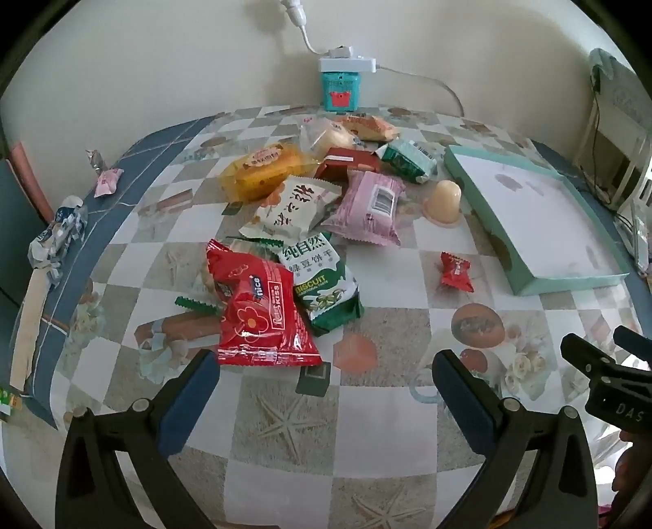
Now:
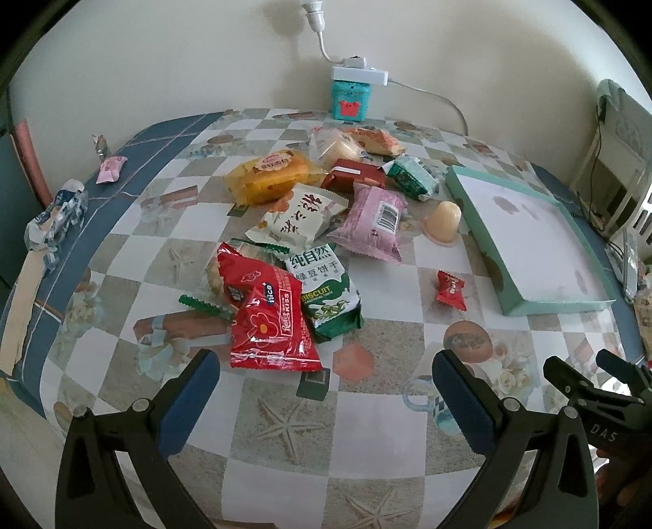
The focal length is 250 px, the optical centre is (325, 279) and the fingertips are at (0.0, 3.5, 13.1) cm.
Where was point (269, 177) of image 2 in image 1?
[260, 172]
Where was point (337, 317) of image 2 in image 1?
[334, 307]
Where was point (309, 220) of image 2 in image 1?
[302, 211]
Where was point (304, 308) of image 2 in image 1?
[298, 300]
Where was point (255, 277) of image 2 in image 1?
[242, 270]
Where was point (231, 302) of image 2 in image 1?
[223, 299]
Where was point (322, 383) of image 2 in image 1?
[322, 377]
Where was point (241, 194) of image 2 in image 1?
[233, 192]
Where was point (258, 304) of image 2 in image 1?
[245, 298]
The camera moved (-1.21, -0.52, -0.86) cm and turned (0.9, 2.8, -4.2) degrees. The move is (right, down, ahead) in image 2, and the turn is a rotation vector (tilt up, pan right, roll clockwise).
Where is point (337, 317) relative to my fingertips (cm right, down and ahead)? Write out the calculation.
Same point in image 1: (334, 307)
Lens distortion: small
With the camera's turn undone = (334, 307) rotated by (-0.9, -2.8, 4.2) degrees = (320, 311)
Parallax in x = 320 - 337 = -17 px
Pixels from centre = 320 - 325 = -5 px
Depth = (focal length × move right - pixels from centre × move ahead) / parallax = (250 × (-1.21) - (-5) × (-0.86)) / (-17) = (-302.5 - 4.3) / (-17) = -306.8 / (-17) = 18.0 cm
Right of the camera = (x - centre x) × depth / focal length = (337 - 325) × 18.0 / 250 = 0.9 cm
Down from the camera = (y - centre y) × depth / focal length = (317 - 279) × 18.0 / 250 = 2.7 cm
From the fingertips = (right, down, depth) - fingertips = (0.9, 2.7, 18.0) - (0.0, 3.5, 13.1) = (0.9, -0.8, 4.9) cm
If I closed now, would that point be between the fingertips? no
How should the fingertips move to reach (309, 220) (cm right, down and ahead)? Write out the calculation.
Same point in image 1: (302, 211)
Lens distortion: small
With the camera's turn undone = (302, 211) rotated by (-0.9, -2.8, 4.2) degrees = (295, 213)
Parallax in x = 295 - 309 = -14 px
Pixels from centre = 295 - 325 = -30 px
Depth = (focal length × move right - pixels from centre × move ahead) / parallax = (250 × (-1.21) - (-30) × (-0.86)) / (-14) = (-302.5 - 25.8) / (-14) = -328.3 / (-14) = 23.4 cm
Right of the camera ≈ -1.4 cm
Down from the camera ≈ -5.7 cm
From the fingertips = (right, down, depth) - fingertips = (-1.4, -5.7, 23.4) - (0.0, 3.5, 13.1) = (-1.4, -9.2, 10.3) cm
If I closed now, would that point be between the fingertips? no
